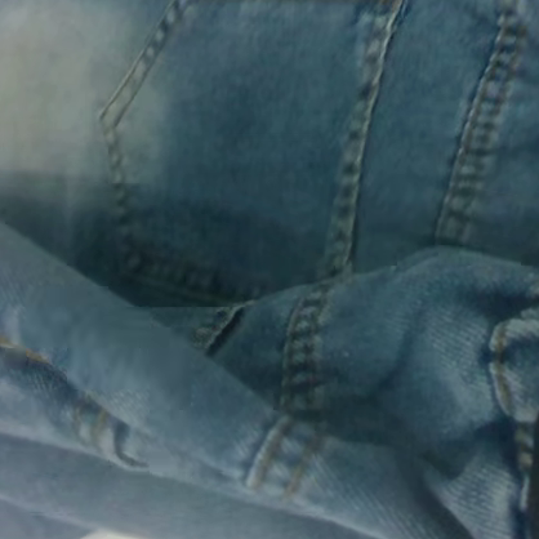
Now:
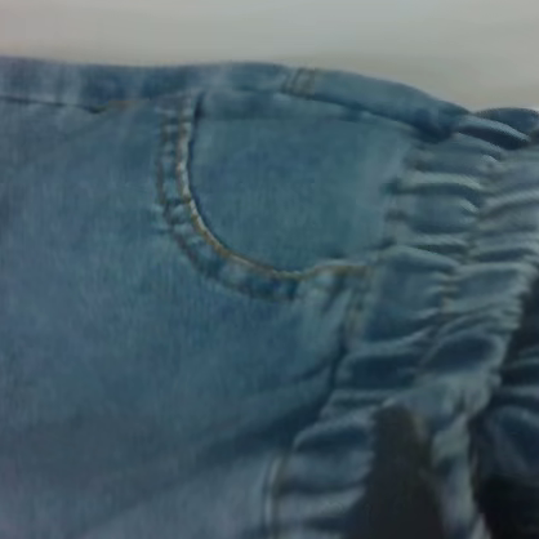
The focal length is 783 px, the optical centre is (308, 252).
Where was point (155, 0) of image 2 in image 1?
out of view
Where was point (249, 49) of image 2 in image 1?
out of view
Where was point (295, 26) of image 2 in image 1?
out of view
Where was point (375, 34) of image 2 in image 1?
out of view
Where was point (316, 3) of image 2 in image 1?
out of view
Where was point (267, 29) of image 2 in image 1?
out of view
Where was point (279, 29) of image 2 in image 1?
out of view
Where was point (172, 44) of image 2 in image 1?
out of view
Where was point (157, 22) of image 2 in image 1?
out of view
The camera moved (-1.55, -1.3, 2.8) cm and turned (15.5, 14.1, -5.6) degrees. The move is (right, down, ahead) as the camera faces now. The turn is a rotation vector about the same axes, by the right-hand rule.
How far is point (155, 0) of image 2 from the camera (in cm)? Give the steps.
In image 1: out of view, so can't triangulate
Estimated depth ≈ 34.1 cm
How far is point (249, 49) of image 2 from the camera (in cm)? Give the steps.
In image 1: out of view, so can't triangulate
Estimated depth ≈ 33.1 cm
